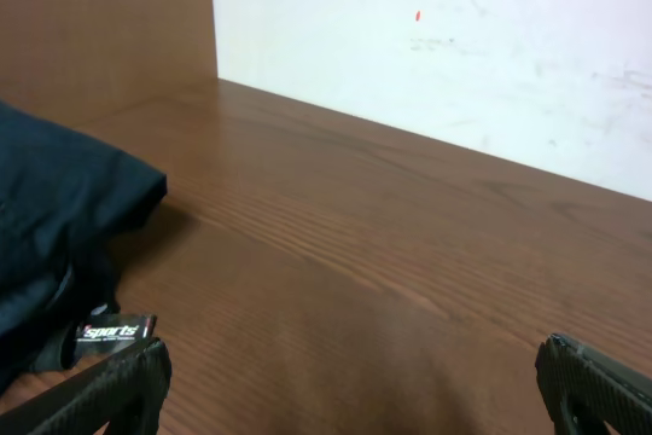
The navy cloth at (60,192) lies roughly 0.261 m from the fingertips.
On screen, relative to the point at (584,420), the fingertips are higher.
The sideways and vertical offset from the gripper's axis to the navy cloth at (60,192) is 0.197 m to the left and 0.027 m down.
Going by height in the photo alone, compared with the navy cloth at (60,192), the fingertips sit lower.
